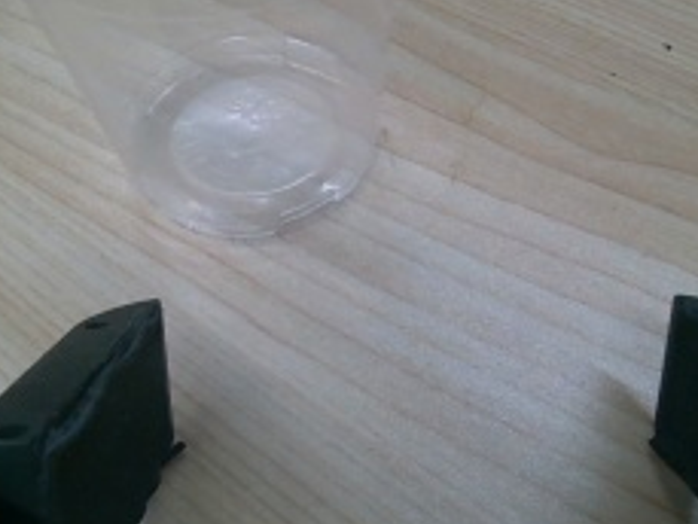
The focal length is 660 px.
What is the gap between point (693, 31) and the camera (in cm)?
15.1

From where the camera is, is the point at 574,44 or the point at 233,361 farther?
the point at 574,44

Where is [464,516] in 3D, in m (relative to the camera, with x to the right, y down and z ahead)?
(0.017, 0.038, 0.096)

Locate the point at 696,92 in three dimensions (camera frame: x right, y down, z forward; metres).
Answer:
(0.074, -0.036, 0.140)

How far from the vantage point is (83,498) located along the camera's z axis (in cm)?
6.7

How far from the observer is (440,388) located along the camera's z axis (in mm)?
107

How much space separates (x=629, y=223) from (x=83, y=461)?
0.10 meters

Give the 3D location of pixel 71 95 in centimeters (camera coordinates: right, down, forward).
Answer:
(-5.9, -3.5, 14.2)

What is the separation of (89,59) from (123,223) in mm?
44

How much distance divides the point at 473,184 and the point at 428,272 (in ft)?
0.07

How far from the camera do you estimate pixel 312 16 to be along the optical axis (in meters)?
0.14

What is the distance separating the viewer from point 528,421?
10.4 centimetres

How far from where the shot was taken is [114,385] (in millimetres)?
74

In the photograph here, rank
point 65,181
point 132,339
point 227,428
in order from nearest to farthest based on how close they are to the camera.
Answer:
point 132,339 → point 227,428 → point 65,181

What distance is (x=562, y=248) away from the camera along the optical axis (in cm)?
12.1

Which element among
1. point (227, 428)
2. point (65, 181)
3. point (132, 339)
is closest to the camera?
point (132, 339)

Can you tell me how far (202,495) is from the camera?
0.10 metres

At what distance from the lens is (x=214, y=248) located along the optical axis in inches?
4.78

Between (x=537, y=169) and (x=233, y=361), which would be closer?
(x=233, y=361)

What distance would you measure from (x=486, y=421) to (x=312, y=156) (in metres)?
0.06

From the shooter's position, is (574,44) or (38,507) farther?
(574,44)

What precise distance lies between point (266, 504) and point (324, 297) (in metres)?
0.04

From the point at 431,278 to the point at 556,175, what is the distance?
3.5 cm
